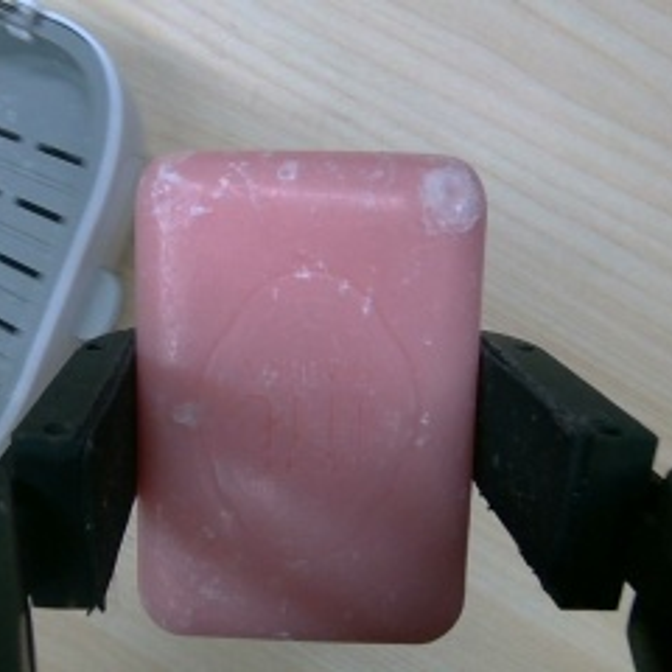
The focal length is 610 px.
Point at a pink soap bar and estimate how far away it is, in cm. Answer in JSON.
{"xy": [312, 250], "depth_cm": 8.5}
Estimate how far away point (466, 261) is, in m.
0.085
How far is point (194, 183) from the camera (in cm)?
8.5
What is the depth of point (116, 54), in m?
0.202
